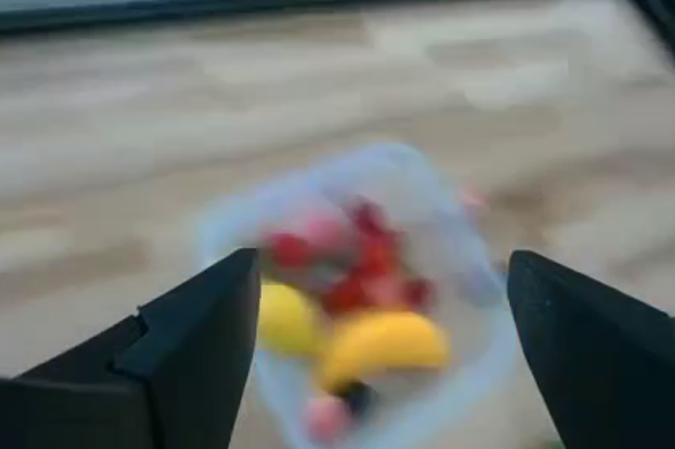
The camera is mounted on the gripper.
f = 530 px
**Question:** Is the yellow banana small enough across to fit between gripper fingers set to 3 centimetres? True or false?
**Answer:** False

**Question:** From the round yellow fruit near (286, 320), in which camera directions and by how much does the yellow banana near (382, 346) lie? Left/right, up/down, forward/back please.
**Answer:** Right 6.6 centimetres; down 2.5 centimetres; forward 2.3 centimetres

